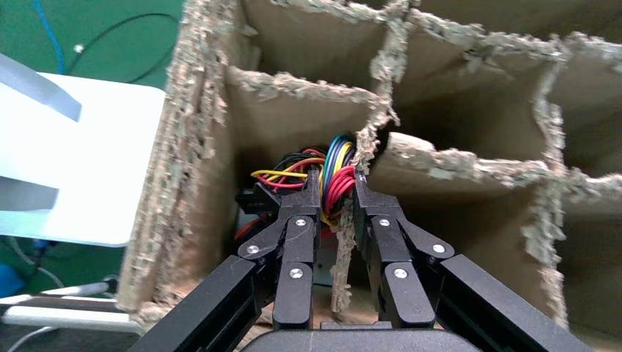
- range offset point (178, 67) behind point (406, 299) (centimeters): 5
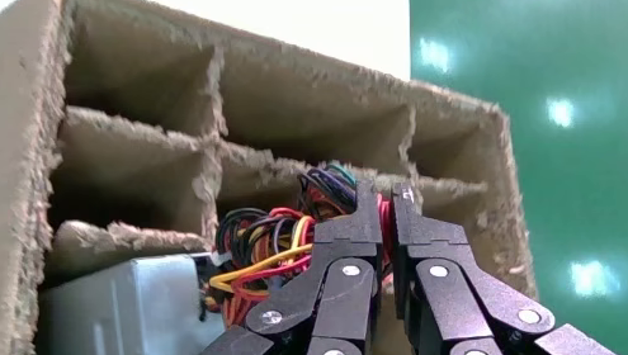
- range offset point (194, 38) behind point (506, 323) (centimeters): 29
